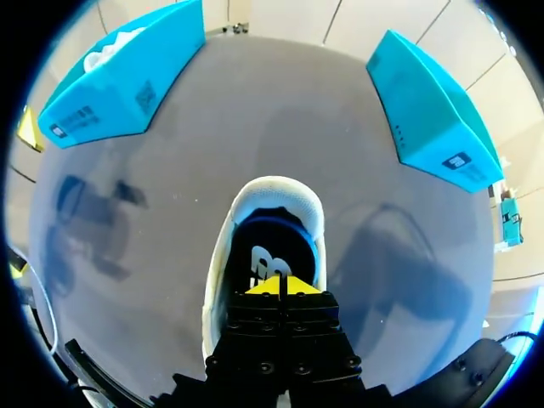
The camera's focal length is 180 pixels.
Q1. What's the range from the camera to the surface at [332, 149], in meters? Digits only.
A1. 0.229

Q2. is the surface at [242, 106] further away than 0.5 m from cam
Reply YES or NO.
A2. NO

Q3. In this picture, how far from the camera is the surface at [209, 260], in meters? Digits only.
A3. 0.174

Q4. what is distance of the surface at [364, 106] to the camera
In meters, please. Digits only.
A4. 0.266

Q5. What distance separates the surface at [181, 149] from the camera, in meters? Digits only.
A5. 0.195

